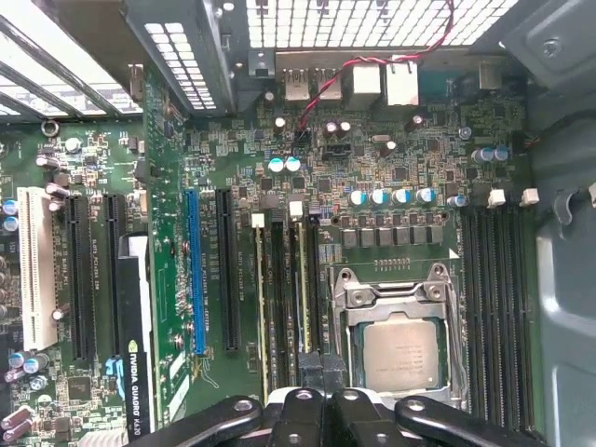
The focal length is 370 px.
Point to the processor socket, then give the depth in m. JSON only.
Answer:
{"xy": [399, 350], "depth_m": 0.211}

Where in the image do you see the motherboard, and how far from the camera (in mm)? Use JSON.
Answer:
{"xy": [232, 150], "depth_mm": 213}

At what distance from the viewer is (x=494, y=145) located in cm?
22.4

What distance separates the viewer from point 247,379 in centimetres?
21.2

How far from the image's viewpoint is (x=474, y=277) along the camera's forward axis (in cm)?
22.1

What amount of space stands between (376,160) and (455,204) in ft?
0.171

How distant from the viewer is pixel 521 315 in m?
0.220

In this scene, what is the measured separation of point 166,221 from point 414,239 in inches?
5.37

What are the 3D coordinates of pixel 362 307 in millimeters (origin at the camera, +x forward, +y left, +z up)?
(214, -38, -46)

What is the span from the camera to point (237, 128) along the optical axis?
21.3 cm

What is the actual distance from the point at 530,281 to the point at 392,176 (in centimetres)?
10.7

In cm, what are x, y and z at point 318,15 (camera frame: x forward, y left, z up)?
(15.1, -0.9, 8.8)

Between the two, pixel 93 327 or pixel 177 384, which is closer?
pixel 177 384

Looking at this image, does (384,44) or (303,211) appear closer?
(384,44)

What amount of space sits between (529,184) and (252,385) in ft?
0.673

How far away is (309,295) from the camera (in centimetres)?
21.2

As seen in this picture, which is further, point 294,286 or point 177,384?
point 294,286

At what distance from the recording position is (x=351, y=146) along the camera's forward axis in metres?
0.217

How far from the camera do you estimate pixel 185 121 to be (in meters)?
0.211
